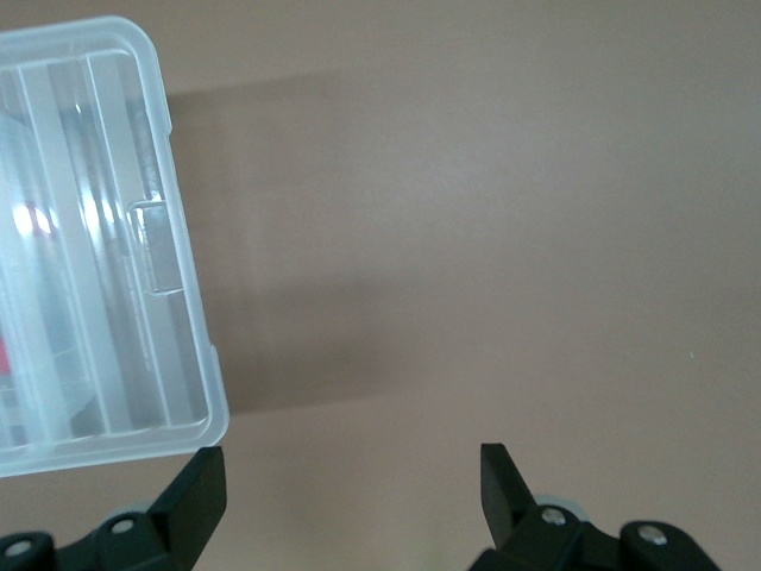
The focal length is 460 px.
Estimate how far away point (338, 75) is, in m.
0.559
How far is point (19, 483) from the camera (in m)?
0.627
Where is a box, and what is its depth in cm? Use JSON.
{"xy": [127, 270], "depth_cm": 44.6}
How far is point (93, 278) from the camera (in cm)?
45.1
